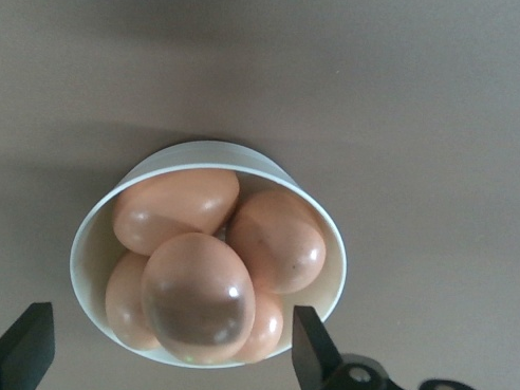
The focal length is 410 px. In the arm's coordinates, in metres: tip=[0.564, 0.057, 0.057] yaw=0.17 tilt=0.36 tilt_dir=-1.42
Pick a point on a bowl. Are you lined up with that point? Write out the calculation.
Bowl: at (97, 249)
Where the gripper would land: (177, 315)
Error right in the picture: about -0.040 m
Error up in the picture: about 0.005 m
Picture right, in the arm's axes = (cos(yaw), sin(yaw)) = (cos(0.17), sin(0.17)) = (0.986, 0.169)
Picture up, in the arm's axes = (-sin(yaw), cos(yaw)) = (-0.169, 0.986)
Move = error right * picture right + error up * picture up = -0.040 * (0.986, 0.169) + 0.005 * (-0.169, 0.986) = (-0.040, -0.002) m
Goal = tip + move = (0.564, 0.057) + (-0.040, -0.002) = (0.524, 0.055) m
Distance to move = sqrt((-0.040)^2 + (-0.002)^2) = 0.040 m
Lined up (within 0.02 m)? 0.040 >= 0.02, so no
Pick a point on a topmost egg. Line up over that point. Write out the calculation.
Topmost egg: at (165, 206)
Where the gripper would land: (177, 315)
Error right in the picture: about -0.005 m
Error up in the picture: about 0.035 m
Picture right, in the arm's axes = (cos(yaw), sin(yaw)) = (cos(0.17), sin(0.17)) = (0.986, 0.169)
Picture up, in the arm's axes = (-sin(yaw), cos(yaw)) = (-0.169, 0.986)
Move = error right * picture right + error up * picture up = -0.005 * (0.986, 0.169) + 0.035 * (-0.169, 0.986) = (-0.011, 0.034) m
Goal = tip + move = (0.564, 0.057) + (-0.011, 0.034) = (0.553, 0.091) m
Distance to move = sqrt((-0.011)^2 + 0.034^2) = 0.036 m
Lined up to begin with (within 0.02 m)? 0.036 >= 0.02, so no
